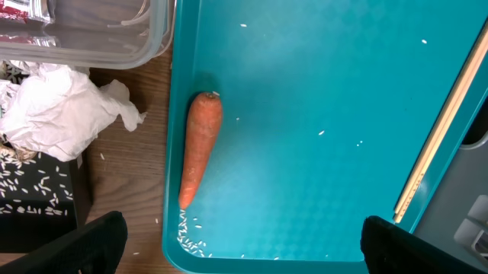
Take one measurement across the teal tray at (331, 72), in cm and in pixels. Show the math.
Actual size ≈ 27.3 cm
Opposite edges: (167, 135), (426, 137)
Size in the image = √((426 - 167)² + (137 - 135)²) = 259 px
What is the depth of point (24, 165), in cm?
23.8
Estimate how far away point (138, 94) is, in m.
0.22
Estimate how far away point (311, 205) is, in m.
0.29
